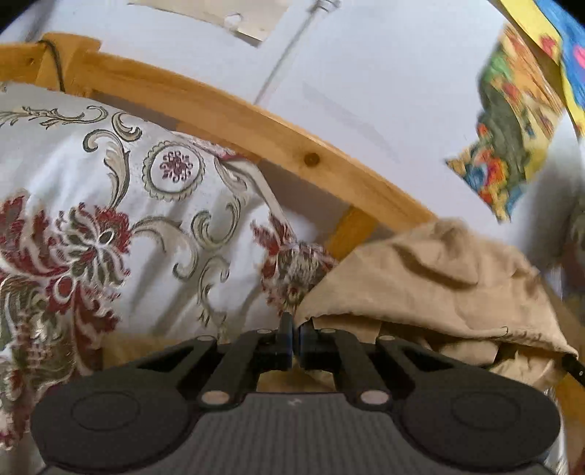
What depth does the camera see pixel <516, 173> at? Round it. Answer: 40 cm
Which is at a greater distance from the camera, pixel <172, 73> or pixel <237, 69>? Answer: pixel <237, 69>
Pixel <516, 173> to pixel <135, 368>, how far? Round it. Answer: 64 cm
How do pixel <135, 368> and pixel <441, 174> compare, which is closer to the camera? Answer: pixel <135, 368>
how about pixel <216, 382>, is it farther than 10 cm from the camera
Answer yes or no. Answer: no
